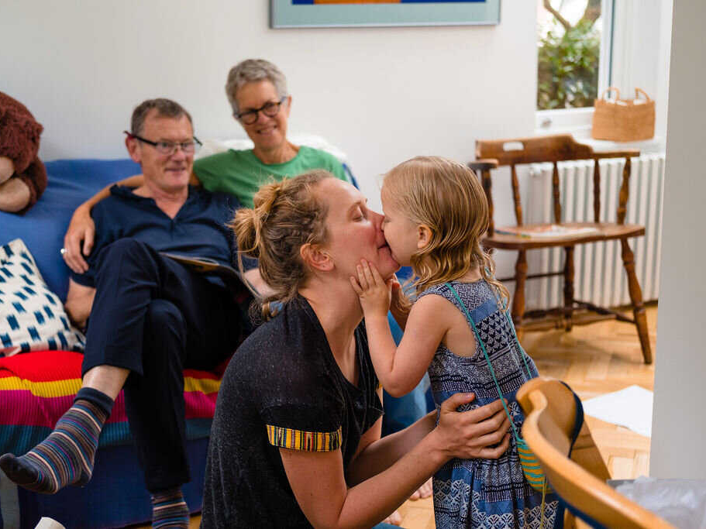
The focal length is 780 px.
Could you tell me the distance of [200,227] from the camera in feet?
8.61

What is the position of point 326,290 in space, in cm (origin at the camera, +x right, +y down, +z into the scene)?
(-4, 4, 125)

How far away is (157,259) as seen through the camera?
2248 mm

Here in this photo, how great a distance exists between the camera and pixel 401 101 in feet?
11.5

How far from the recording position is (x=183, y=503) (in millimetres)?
1985

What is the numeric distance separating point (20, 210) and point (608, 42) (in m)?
3.09

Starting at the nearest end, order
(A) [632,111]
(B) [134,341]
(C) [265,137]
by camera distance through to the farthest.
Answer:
(B) [134,341] < (C) [265,137] < (A) [632,111]

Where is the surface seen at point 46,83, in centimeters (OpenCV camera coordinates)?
(-118, -70, 296)

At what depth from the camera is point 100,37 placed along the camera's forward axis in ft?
9.84

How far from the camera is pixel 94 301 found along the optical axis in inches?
83.0

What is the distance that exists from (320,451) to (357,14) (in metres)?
2.57

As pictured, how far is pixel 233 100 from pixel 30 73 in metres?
0.82

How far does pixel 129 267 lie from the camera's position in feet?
7.07

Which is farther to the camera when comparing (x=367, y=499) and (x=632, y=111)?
(x=632, y=111)

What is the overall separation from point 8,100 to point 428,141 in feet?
5.89

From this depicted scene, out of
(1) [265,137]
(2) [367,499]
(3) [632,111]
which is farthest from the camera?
(3) [632,111]

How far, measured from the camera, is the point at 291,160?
2.84 metres

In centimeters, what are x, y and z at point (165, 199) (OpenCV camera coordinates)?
(-65, -23, 268)

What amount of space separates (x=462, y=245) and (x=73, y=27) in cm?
224

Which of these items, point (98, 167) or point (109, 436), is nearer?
point (109, 436)

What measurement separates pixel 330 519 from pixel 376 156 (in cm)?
252

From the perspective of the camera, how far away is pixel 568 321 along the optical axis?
3.70 m

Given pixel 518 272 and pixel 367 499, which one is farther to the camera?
pixel 518 272
